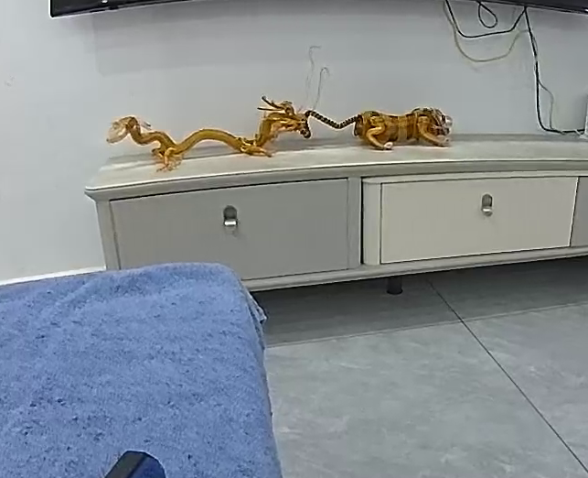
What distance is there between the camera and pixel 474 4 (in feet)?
4.893

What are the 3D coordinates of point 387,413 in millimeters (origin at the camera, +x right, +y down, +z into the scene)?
(181, 346, 1069)

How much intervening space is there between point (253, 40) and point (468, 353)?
98.1cm

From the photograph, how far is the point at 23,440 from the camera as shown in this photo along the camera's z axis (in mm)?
333

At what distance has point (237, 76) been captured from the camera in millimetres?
1487

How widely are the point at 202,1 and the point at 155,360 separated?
4.036 ft

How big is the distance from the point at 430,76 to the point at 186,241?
2.734 ft

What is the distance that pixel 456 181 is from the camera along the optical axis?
135.6 cm

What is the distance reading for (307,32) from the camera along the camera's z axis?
146.9 centimetres

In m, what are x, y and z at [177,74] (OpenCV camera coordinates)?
(-0.324, -0.444, 1.464)

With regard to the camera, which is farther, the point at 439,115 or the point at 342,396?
the point at 439,115

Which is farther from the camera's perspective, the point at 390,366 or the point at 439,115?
the point at 439,115

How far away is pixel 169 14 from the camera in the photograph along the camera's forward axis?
1.404 m

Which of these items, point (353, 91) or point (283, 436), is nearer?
point (283, 436)

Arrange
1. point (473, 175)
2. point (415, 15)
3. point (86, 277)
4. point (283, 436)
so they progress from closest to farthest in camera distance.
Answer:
1. point (86, 277)
2. point (283, 436)
3. point (473, 175)
4. point (415, 15)

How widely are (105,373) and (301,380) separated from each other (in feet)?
2.731

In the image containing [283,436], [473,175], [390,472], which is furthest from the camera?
[473,175]

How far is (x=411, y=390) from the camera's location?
1.135 meters

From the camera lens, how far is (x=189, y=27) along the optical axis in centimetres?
142.5

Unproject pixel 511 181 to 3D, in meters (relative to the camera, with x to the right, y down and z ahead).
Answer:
(0.556, -0.156, 1.375)

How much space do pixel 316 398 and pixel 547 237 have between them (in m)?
0.800

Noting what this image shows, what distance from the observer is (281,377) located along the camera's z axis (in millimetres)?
1211

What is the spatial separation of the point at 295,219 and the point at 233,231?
5.85 inches
